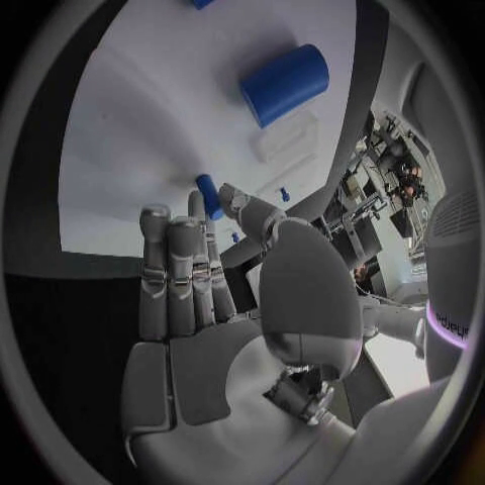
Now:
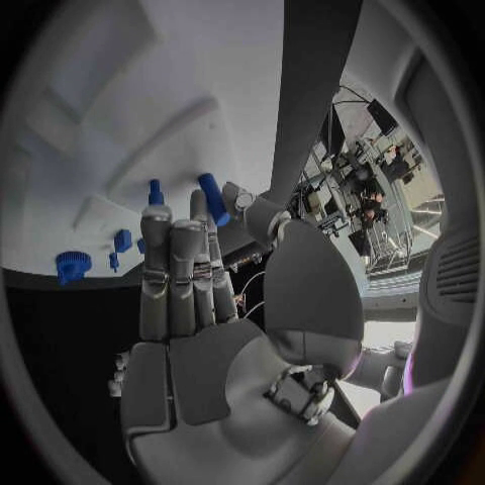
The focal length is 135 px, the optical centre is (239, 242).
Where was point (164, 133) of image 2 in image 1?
[295, 167]
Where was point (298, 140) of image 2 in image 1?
[343, 156]
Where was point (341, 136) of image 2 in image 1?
[370, 119]
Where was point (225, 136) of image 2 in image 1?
[314, 165]
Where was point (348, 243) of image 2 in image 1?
[389, 224]
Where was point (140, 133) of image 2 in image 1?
[286, 167]
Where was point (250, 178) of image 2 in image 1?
[317, 180]
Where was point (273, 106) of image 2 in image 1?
[333, 148]
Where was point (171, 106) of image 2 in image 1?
[300, 157]
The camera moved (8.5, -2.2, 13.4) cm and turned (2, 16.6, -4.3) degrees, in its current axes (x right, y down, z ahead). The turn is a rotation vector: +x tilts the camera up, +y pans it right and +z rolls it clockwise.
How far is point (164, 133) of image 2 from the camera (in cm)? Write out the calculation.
Match in image 1: (295, 167)
Lens distortion: too large to triangulate
Estimated depth: about 7.1 cm
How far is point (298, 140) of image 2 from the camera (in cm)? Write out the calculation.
Match in image 1: (343, 156)
Lens distortion: too large to triangulate
Estimated depth: about 13.9 cm
